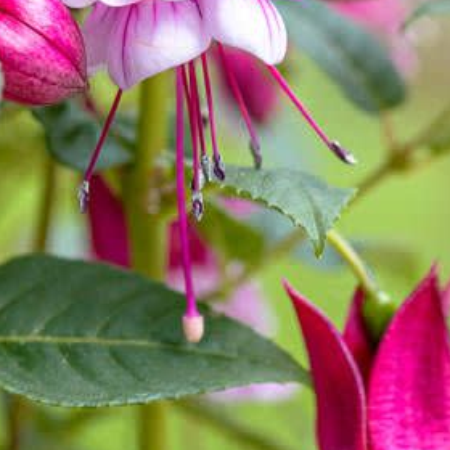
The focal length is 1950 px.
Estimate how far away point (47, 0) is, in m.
0.260
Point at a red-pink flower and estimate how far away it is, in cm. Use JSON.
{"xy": [378, 439], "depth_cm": 28.0}
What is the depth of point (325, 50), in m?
0.373
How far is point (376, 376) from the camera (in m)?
0.282
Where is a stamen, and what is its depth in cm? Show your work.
Location: (182, 217)
Opposite edges: (175, 73), (192, 339)
Size in the image = √((192 - 175)² + (339 - 73)²) = 267 px
Physical size ≈ 3.8 cm
Distance = focal length · physical size / size in the image = 1950 · 3.8 / 267 = 27.8 cm
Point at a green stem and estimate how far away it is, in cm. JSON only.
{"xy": [150, 267], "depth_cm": 32.5}
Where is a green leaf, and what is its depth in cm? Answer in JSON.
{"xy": [95, 335], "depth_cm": 28.5}
